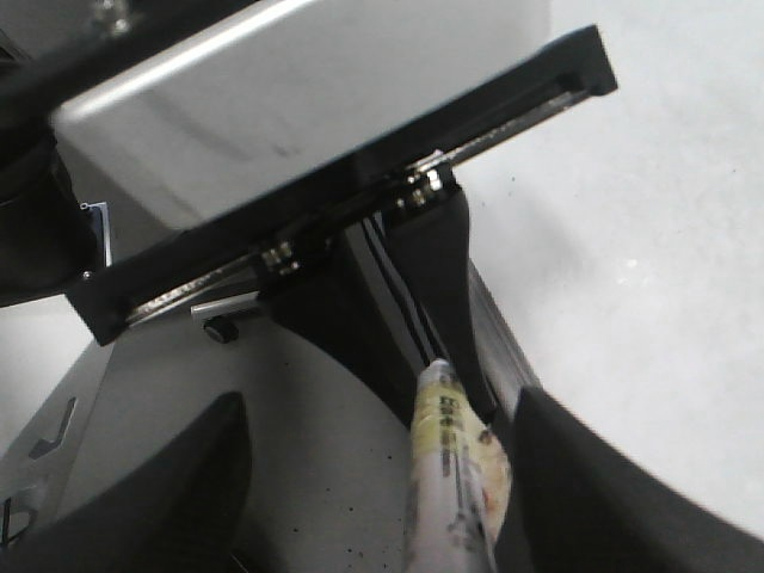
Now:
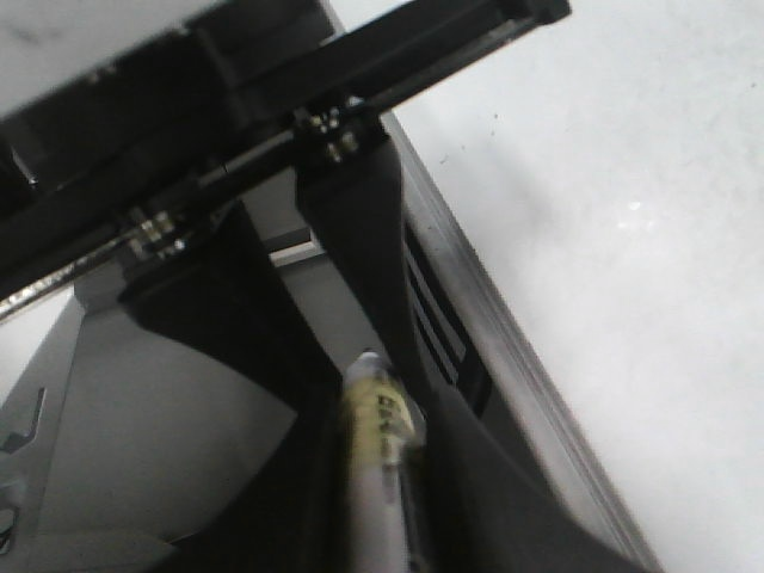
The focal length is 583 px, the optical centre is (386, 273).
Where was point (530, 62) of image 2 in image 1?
[545, 136]
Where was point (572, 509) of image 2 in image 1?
hidden
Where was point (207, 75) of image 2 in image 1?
moved
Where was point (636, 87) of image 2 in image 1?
[636, 164]
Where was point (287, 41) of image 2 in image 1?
moved
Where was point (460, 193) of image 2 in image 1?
[479, 244]
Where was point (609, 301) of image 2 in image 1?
[609, 344]
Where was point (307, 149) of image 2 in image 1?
moved
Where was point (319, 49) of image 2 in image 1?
moved
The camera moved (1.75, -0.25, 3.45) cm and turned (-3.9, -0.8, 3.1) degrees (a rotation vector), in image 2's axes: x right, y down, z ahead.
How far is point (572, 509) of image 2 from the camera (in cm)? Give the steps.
Same point in image 1: hidden, so can't triangulate
Depth ≈ 20.3 cm
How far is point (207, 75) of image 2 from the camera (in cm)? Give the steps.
Same point in image 1: it moved, so can't triangulate
Depth ≈ 10.6 cm
